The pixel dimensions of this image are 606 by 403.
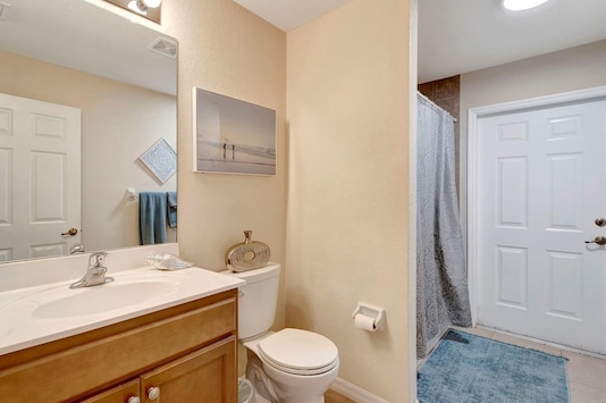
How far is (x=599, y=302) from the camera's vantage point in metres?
2.34

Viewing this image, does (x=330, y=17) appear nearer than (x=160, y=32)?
No

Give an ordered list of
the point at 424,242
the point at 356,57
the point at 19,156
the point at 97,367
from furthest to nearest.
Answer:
1. the point at 424,242
2. the point at 356,57
3. the point at 19,156
4. the point at 97,367

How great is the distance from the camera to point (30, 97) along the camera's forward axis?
1.13 meters

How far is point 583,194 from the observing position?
7.72 ft

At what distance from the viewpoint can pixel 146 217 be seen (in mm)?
1462

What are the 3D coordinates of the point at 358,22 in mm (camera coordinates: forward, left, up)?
(1768, -322, 1055)

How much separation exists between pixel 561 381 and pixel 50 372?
2.68 meters

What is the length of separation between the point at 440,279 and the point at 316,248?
113 centimetres

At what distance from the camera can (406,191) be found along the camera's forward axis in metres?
1.64

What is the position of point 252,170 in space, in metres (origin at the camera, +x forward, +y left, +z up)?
(1.91, 0.32, 0.19)

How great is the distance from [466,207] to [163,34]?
2666mm

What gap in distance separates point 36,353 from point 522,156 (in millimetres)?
3158

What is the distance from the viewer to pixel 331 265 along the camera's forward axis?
1959 millimetres

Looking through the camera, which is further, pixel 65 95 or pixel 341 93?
pixel 341 93

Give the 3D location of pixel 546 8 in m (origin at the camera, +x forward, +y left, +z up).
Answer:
(1.82, -1.45, 1.16)

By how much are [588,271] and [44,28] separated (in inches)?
141

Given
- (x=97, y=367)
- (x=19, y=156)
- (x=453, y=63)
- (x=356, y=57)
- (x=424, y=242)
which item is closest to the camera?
(x=97, y=367)

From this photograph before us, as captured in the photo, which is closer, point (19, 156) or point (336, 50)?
point (19, 156)

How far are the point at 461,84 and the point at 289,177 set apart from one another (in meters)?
1.89

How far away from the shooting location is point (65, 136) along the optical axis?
4.00ft

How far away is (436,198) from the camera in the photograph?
235 centimetres

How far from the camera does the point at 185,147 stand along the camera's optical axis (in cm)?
160
